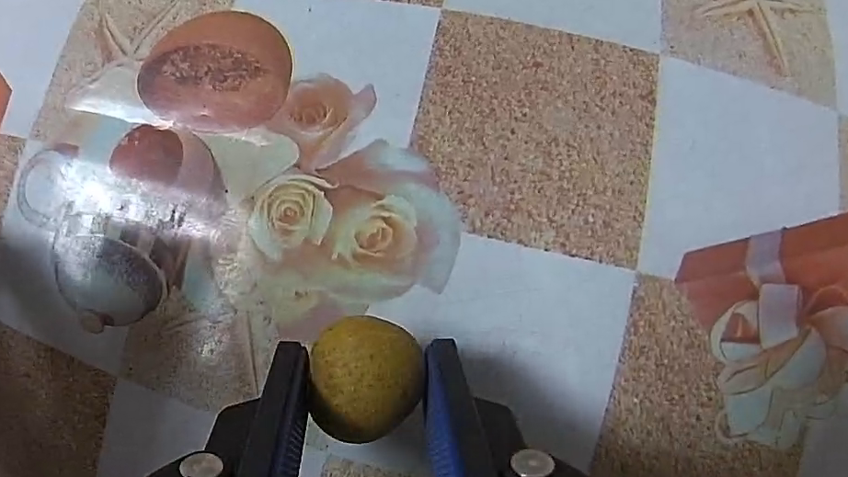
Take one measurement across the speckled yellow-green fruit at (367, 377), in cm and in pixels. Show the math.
Actual size ≈ 2.5 cm
Edge pixels: (366, 442), (368, 317)
Apparent size = √((368 − 366)² + (442 − 317)²) = 125 px
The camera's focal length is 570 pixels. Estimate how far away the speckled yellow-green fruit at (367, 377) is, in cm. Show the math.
Depth = focal length × actual size ÷ apparent size = 570 × 2.5 ÷ 125 = 11.4 cm
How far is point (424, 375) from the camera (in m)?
0.111
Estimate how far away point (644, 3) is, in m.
0.147
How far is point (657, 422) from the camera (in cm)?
12.3
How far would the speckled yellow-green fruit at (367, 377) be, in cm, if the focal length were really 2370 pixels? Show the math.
Depth = focal length × actual size ÷ apparent size = 2370 × 2.5 ÷ 125 = 47.4 cm
